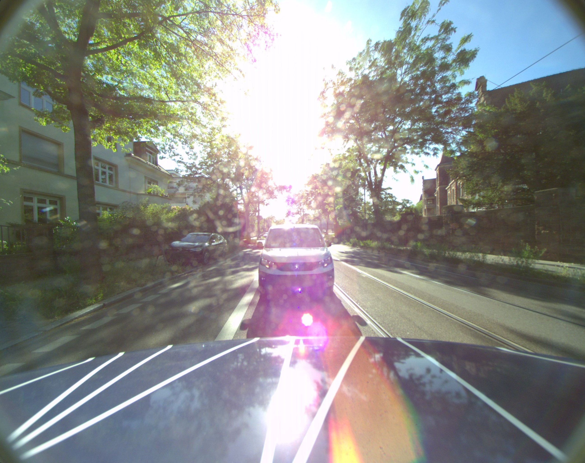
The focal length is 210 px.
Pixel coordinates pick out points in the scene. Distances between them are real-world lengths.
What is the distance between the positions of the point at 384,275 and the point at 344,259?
4.12 metres

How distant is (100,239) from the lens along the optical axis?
1200 cm

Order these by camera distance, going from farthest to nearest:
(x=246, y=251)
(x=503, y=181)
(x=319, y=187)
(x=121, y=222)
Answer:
(x=319, y=187) > (x=246, y=251) > (x=503, y=181) > (x=121, y=222)

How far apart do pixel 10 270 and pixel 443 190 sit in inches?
2761

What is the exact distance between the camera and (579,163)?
1059 centimetres

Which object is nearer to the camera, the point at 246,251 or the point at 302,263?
the point at 302,263

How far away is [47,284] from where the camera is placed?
6.58 m

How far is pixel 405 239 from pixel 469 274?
1050cm

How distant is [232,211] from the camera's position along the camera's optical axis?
29961mm

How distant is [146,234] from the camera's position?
43.9 ft

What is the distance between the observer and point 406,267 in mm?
9384

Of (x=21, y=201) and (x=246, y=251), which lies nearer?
(x=21, y=201)

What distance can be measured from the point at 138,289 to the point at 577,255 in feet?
48.0

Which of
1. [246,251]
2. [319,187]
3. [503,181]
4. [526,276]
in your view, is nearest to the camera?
[526,276]

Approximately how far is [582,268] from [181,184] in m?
20.9

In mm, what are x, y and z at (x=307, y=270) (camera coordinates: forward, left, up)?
(4255, -277, -757)

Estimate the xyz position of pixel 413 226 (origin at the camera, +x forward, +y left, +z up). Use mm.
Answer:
(16497, -9647, 610)

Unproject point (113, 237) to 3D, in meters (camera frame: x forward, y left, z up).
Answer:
(9.96, 8.72, -0.19)

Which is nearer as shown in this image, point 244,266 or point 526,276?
point 526,276

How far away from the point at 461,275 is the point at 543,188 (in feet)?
33.2

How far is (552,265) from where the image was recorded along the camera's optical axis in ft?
25.5

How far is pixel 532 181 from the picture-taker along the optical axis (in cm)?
1310

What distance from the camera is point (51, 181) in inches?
465
